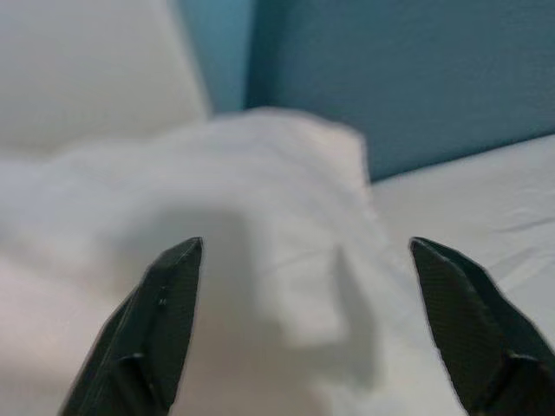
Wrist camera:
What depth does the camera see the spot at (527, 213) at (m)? 0.491 m.
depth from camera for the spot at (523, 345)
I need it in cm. 6.9 cm.
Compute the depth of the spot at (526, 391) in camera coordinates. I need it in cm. 6.8 cm.
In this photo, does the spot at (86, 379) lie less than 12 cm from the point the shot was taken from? Yep.
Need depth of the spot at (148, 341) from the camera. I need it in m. 0.071 m.
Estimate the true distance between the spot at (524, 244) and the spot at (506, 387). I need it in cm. 48.0 cm.
